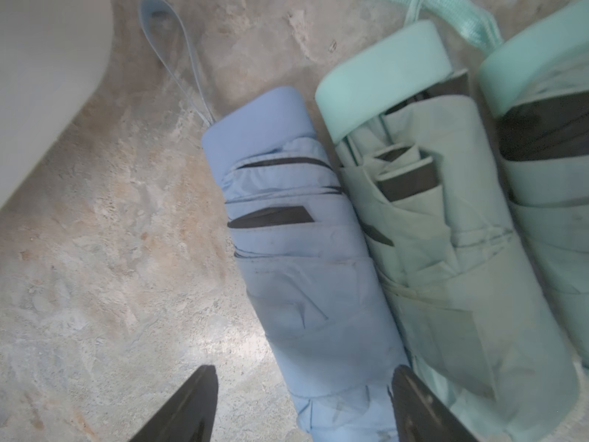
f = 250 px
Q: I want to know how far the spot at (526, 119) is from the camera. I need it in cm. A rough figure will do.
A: Approx. 9 centimeters.
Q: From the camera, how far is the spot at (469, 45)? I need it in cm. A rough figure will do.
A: Approx. 12 centimeters.
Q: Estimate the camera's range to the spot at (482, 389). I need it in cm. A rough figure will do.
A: Approx. 9 centimeters.
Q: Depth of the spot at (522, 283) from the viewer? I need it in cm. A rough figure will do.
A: Approx. 9 centimeters.
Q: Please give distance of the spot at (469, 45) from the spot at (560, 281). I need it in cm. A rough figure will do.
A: Approx. 11 centimeters.
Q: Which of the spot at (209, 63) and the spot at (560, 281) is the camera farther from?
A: The spot at (209, 63).
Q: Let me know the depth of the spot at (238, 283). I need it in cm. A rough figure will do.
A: Approx. 15 centimeters.
